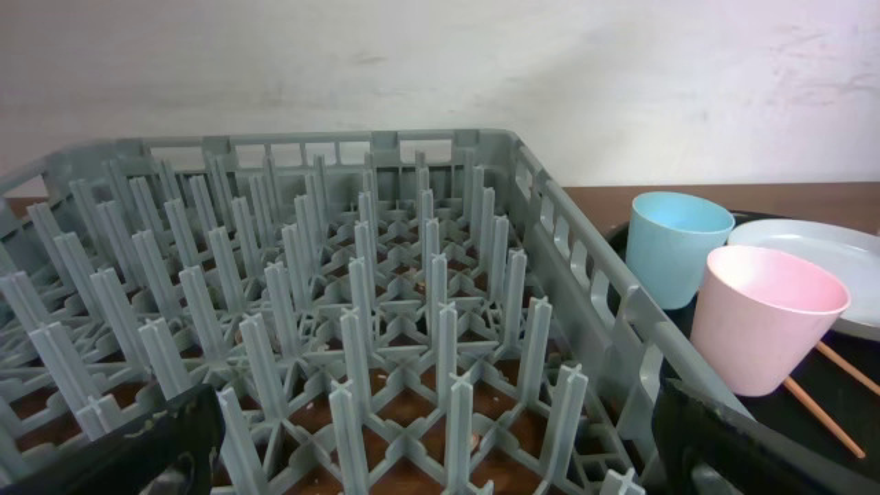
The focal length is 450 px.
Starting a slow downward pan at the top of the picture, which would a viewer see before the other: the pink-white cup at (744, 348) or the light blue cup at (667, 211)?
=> the light blue cup
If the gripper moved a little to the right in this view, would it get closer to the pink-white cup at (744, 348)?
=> yes
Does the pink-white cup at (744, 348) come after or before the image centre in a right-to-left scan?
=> before
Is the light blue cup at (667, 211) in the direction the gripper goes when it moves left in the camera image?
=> no
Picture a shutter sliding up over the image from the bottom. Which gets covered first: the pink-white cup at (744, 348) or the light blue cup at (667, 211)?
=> the pink-white cup
